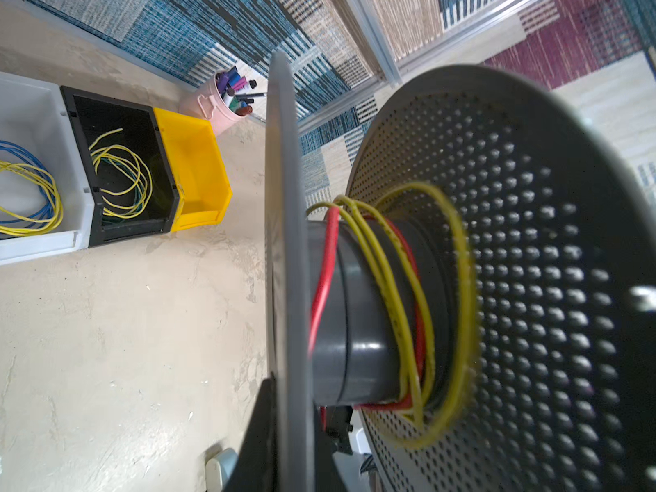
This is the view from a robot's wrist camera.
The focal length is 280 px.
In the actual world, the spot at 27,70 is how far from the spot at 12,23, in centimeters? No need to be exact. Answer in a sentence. The spot at 27,70 and the spot at 12,23 are 6 centimetres apart.
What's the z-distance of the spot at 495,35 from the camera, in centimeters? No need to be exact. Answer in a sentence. The spot at 495,35 appears at a camera distance of 72 centimetres.
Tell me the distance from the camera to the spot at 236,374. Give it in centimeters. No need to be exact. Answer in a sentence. The spot at 236,374 sits 52 centimetres from the camera.
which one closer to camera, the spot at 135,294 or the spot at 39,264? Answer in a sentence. Between the spot at 135,294 and the spot at 39,264, the lens is nearest to the spot at 39,264.
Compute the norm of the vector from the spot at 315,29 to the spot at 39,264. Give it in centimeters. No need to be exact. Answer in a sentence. The Euclidean distance from the spot at 315,29 to the spot at 39,264 measures 65 centimetres.
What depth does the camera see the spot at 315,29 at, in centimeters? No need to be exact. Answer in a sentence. The photo places the spot at 315,29 at a depth of 60 centimetres.
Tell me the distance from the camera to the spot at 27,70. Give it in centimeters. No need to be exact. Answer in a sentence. The camera depth at the spot at 27,70 is 31 centimetres.
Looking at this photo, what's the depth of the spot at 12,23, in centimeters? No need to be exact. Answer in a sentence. Relative to the camera, the spot at 12,23 sits at a depth of 31 centimetres.
